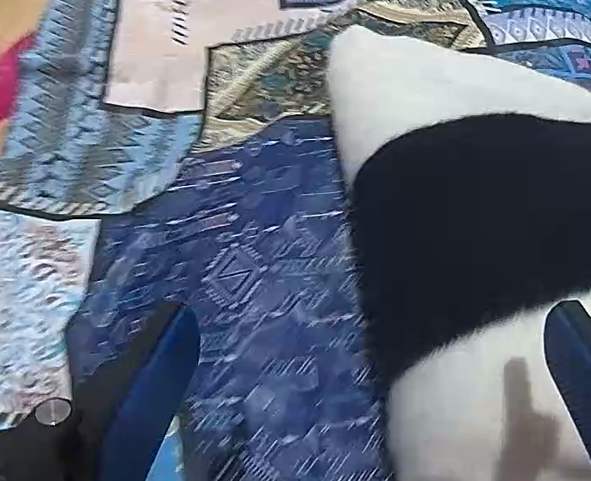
- the surface at <46, 411> z-depth: 3.1 inches
- the folded sweater at <579, 236> distance from the surface at <158, 338>: 5.3 inches
- the surface at <557, 415> depth value: 5.1 inches
